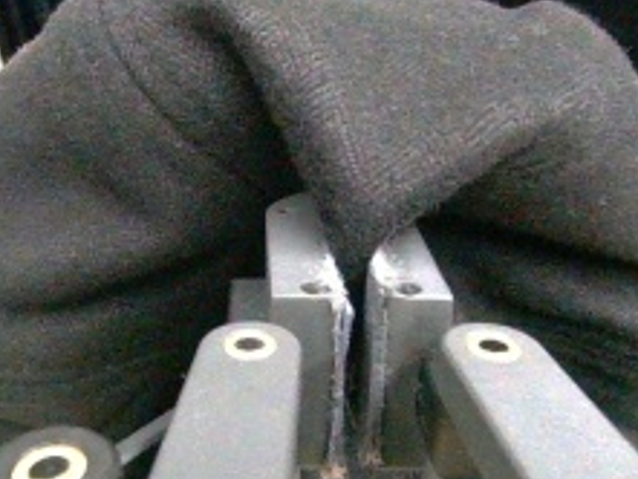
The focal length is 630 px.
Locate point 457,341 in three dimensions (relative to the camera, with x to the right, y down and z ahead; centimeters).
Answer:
(1.6, 1.2, 7.6)

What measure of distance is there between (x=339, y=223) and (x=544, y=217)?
32 millimetres

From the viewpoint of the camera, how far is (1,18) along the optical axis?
2.029 m

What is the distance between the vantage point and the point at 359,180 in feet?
0.274

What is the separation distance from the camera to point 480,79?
8.8 centimetres

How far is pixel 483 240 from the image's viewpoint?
0.376 feet

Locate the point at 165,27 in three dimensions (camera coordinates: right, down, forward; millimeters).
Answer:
(-22, -30, 86)

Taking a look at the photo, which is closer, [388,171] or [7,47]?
[388,171]

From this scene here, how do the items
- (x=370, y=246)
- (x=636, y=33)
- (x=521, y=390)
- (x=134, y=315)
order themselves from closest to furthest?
(x=521, y=390)
(x=370, y=246)
(x=134, y=315)
(x=636, y=33)

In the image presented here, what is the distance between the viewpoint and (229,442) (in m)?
0.058

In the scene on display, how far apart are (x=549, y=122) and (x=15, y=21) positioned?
238.9 cm

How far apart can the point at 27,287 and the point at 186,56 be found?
0.045 metres

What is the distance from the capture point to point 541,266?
0.109 m

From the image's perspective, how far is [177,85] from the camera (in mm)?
88

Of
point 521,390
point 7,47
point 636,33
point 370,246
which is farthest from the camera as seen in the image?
point 7,47

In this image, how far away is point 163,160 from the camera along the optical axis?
0.092 metres

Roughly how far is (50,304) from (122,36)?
4.7cm

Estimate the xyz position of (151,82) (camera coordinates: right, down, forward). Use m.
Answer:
(-0.024, -0.023, 0.087)

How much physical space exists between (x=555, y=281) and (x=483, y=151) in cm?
3.4

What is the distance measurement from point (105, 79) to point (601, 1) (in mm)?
1423

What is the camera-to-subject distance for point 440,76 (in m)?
0.088

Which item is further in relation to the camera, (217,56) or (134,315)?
(134,315)

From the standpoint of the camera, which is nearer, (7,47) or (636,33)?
(636,33)
